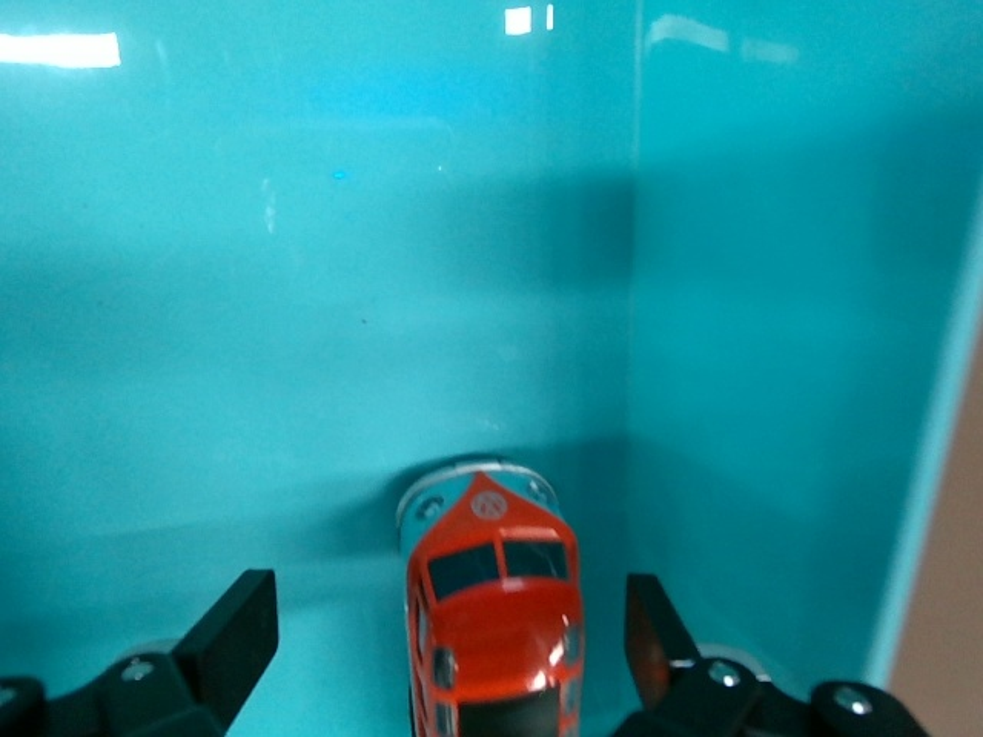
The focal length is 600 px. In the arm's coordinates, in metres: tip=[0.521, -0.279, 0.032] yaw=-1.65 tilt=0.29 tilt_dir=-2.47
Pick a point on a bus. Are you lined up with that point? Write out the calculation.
Bus: pixel (492, 614)
Going straight down, the gripper lands at: (456, 587)
Offset right in the image ≈ 0.007 m
Offset up in the image ≈ 0.004 m
Image right, in the arm's axes = (cos(yaw), sin(yaw)) = (cos(-1.65), sin(-1.65)) = (-0.079, -0.997)
Image up, in the arm's axes = (-sin(yaw), cos(yaw)) = (0.997, -0.079)
Move = offset right × image right + offset up × image up = 0.007 × (-0.079, -0.997) + 0.004 × (0.997, -0.079) = (0.003, -0.007) m
Goal = tip + move = (0.521, -0.279) + (0.003, -0.007) = (0.524, -0.286) m
Distance to move = √(0.003² + (-0.007)²) = 0.008 m
Lined up (within 0.02 m)? 0.008 < 0.02, so yes
